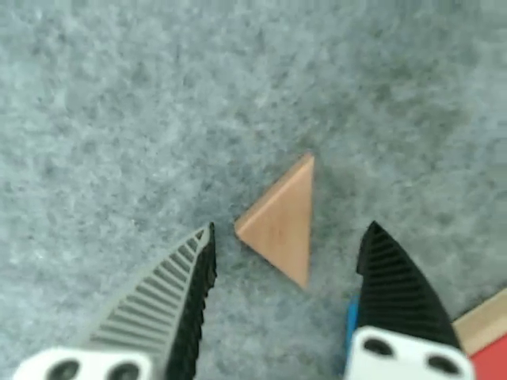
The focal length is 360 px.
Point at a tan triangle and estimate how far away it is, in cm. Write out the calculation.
Location: (281, 222)
Opposite edges: (239, 217), (311, 221)
Span in the image = sqrt((311 - 239)**2 + (221 - 217)**2) = 72 px
Physical span ~ 2.4 cm
Distance from the camera = focal length * physical span / span in the image = 360 * 2.4 / 72 = 12.0 cm
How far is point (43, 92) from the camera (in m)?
0.10
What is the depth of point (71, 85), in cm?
10.1
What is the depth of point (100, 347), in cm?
7.7
